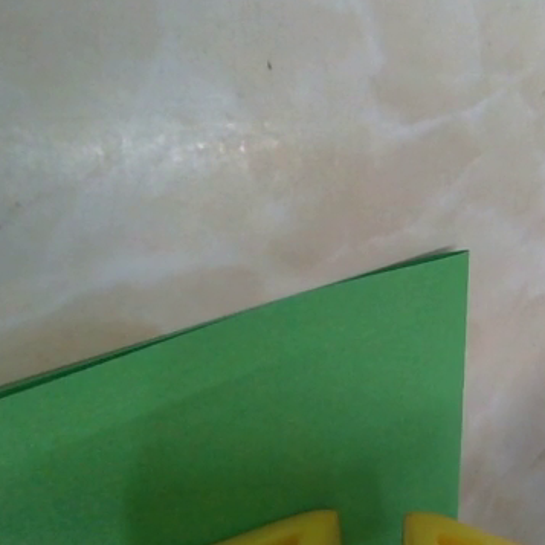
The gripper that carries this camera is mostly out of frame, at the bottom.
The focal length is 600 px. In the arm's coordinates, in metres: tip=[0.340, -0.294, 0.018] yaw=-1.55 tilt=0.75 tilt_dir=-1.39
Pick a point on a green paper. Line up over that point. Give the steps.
Green paper: at (31, 492)
Spot straight below the gripper: (358, 533)
Offset right in the image ≈ -0.042 m
Offset up in the image ≈ 0.028 m
Image right, in the arm's axes = (cos(yaw), sin(yaw)) = (cos(-1.55), sin(-1.55)) = (0.021, -1.000)
Image up, in the arm's axes = (-sin(yaw), cos(yaw)) = (1.000, 0.021)
Move = offset right · image right + offset up · image up = -0.042 · (0.021, -1.000) + 0.028 · (1.000, 0.021) = (0.027, 0.043) m
Target = tip + move = (0.340, -0.294) + (0.027, 0.043) = (0.367, -0.251) m
Length of the move = √(0.027² + 0.043²) = 0.051 m
Already lined up (within 0.02 m)? 0.051 ≥ 0.02, so no
